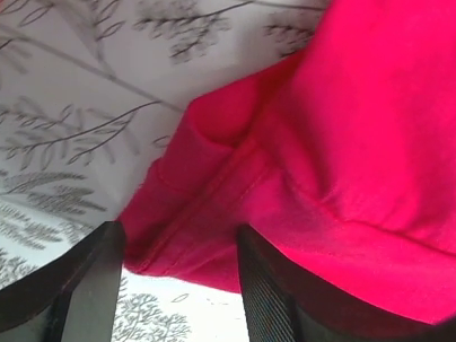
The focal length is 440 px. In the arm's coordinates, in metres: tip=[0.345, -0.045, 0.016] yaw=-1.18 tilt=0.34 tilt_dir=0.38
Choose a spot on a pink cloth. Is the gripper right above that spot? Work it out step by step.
Pink cloth: at (383, 154)
Where the gripper would land: (175, 233)
Gap right in the image ≈ 0.062 m
Gap up in the image ≈ 0.032 m
Image right, in the arm's axes = (cos(yaw), sin(yaw)) = (cos(-1.18), sin(-1.18)) = (0.381, -0.925)
Image up, in the arm's axes = (-sin(yaw), cos(yaw)) = (0.925, 0.381)
Move = gap right × image right + gap up × image up = 0.062 × (0.381, -0.925) + 0.032 × (0.925, 0.381) = (0.053, -0.045) m
Goal = tip + move = (0.345, -0.045) + (0.053, -0.045) = (0.398, -0.090) m
Length of the move = √(0.053² + (-0.045)²) = 0.070 m
Lined up (within 0.02 m)? 0.070 ≥ 0.02, so no
